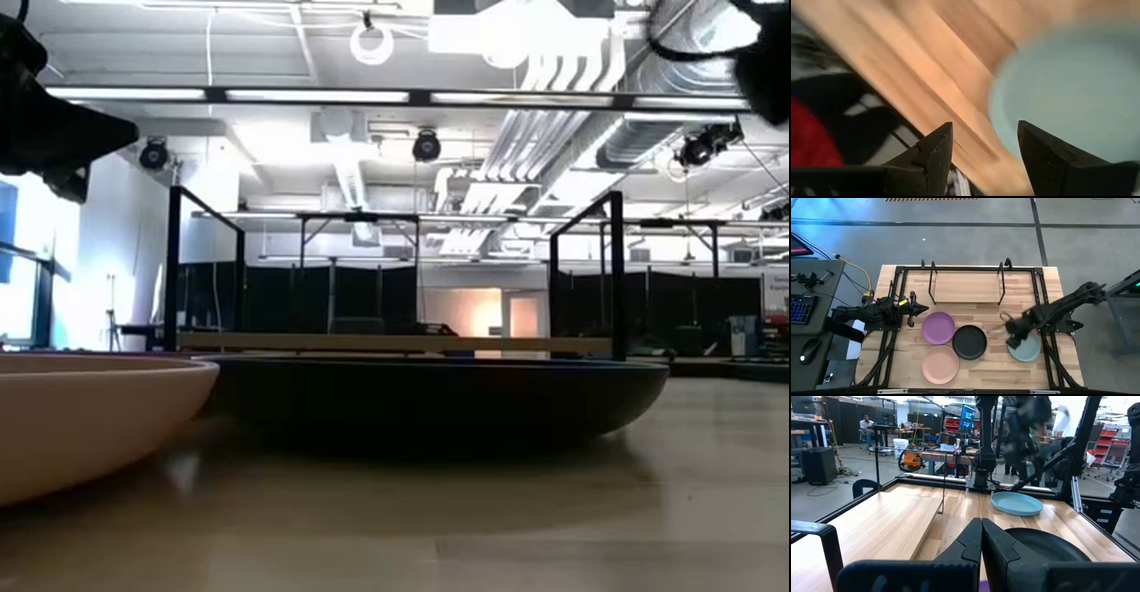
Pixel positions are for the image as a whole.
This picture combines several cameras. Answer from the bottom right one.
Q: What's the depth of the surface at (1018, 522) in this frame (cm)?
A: 53.6 cm.
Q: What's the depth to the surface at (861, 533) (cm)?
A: 33.5 cm.
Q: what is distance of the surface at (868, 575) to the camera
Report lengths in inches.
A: 1.3 in.
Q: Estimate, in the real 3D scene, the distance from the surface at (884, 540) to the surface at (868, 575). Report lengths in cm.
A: 32.3 cm.
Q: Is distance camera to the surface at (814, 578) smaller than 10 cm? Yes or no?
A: No.
